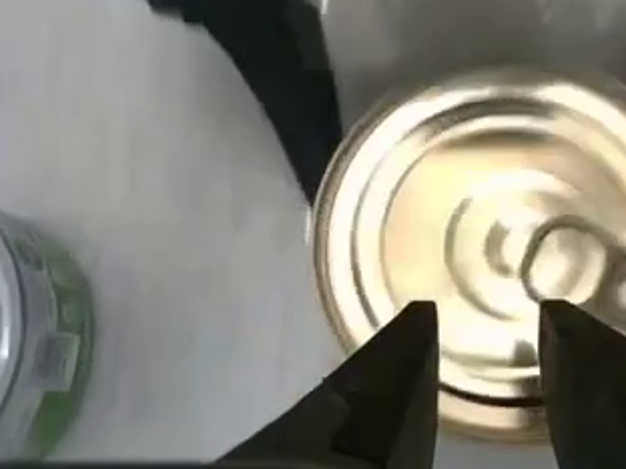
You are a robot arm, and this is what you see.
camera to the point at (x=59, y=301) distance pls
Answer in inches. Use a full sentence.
Relative to the camera, the point at (x=59, y=301) sits at a depth of 7.4 in.

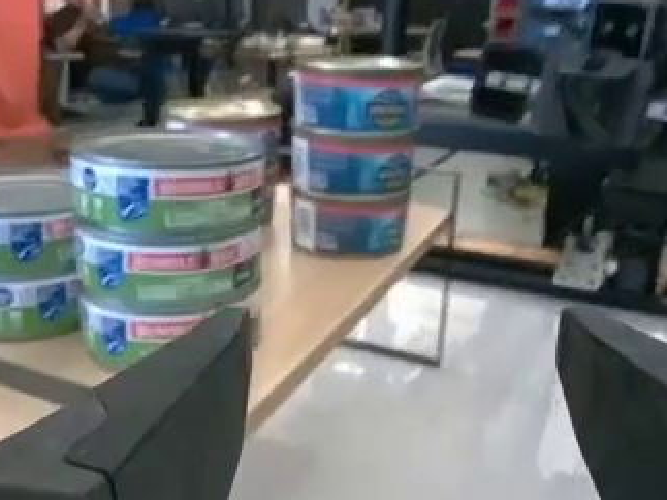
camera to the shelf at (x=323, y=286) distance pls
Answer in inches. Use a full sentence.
Relative to the camera, the shelf at (x=323, y=286) sits at a depth of 15.7 in.

